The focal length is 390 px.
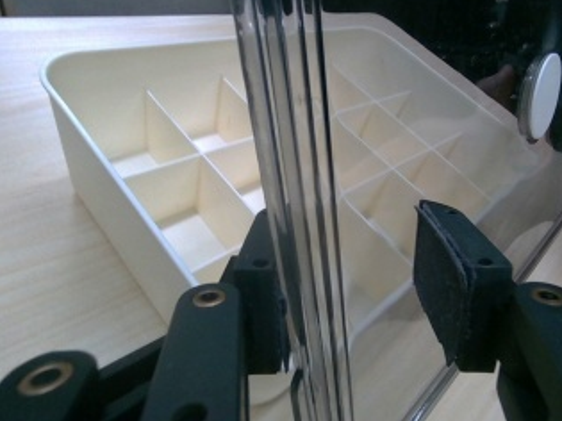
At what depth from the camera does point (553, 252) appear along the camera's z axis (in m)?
0.342

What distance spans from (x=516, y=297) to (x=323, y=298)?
1.43 inches

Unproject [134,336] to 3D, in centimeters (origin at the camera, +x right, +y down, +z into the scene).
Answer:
(-7.2, 6.3, 20.0)

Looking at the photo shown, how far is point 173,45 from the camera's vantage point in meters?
0.242

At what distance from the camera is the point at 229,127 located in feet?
0.946

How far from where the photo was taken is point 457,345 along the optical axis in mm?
75

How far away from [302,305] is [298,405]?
29 mm

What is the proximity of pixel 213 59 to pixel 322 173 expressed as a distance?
0.223 metres

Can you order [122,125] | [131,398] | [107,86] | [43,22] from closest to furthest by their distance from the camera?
[131,398]
[107,86]
[122,125]
[43,22]

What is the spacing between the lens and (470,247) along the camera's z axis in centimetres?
7.7

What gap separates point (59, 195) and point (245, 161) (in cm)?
11.0

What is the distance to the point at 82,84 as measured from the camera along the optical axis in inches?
8.50

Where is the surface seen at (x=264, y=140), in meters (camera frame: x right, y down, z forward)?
(-0.003, -0.012, 0.068)

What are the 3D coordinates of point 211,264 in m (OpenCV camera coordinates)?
(-0.032, 0.026, 0.186)

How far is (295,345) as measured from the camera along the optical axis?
8.1 centimetres

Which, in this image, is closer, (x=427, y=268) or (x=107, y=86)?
(x=427, y=268)

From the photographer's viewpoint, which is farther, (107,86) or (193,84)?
(193,84)

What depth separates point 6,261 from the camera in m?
0.207

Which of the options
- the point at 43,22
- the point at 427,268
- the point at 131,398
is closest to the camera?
the point at 131,398

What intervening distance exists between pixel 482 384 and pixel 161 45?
0.945 ft

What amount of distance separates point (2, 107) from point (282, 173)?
27.6cm

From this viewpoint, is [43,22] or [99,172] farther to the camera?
[43,22]

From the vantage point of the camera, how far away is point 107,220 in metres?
0.208
